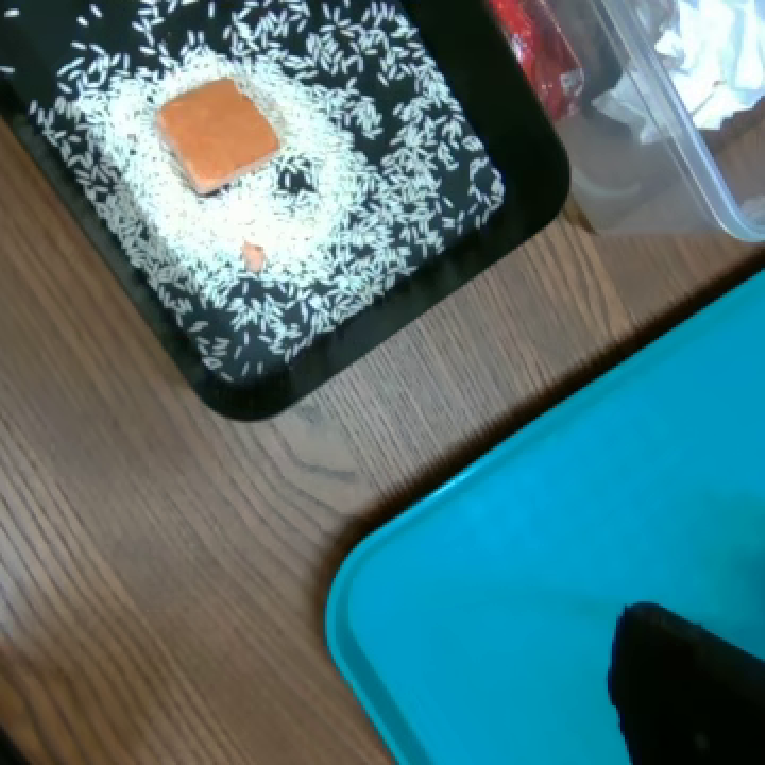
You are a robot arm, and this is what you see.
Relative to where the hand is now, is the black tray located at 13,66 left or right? Left, that's it.
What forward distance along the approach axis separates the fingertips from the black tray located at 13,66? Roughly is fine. Looks like 10in.
